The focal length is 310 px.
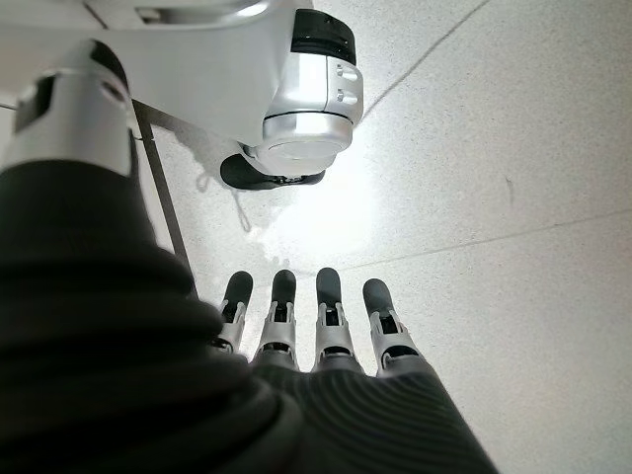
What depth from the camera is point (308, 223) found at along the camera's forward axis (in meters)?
0.556

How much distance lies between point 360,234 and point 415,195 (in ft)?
0.386

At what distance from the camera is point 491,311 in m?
0.589

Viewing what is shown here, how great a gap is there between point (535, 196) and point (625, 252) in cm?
21.0

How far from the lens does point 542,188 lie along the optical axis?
1.836 ft

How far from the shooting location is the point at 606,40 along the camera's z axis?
532mm

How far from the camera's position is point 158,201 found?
46.8 cm

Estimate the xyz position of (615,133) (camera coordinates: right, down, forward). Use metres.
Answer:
(0.558, -0.148, 0.553)

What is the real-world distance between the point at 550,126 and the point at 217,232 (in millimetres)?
604

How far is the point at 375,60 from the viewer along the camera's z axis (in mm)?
520

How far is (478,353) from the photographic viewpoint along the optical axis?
60.0cm

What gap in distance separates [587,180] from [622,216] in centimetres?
10.1

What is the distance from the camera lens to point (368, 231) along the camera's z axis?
1.838ft

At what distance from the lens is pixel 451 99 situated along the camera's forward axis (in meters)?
0.533

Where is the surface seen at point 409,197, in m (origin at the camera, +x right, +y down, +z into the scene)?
(0.203, -0.037, 0.554)

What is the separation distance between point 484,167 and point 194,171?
19.85 inches

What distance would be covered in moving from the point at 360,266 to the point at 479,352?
0.926ft

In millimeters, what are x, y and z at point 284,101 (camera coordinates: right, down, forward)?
(-7, -80, 212)
